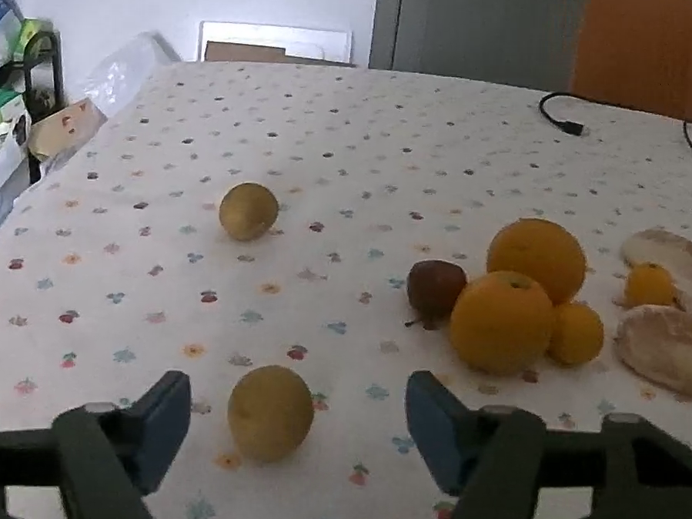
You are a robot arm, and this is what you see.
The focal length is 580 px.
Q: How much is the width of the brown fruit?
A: 2.6 cm
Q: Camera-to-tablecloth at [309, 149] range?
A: 36.2 cm
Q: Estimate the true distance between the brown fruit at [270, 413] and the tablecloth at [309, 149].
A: 23.1 cm
